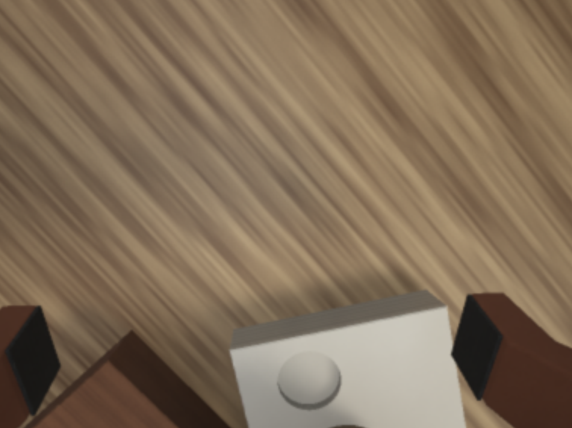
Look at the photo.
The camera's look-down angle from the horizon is 82°.
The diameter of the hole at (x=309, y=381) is 2.3 cm.
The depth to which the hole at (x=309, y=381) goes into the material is 0.4 cm.
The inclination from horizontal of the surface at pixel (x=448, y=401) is 0°.
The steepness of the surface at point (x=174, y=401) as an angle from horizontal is 90°.
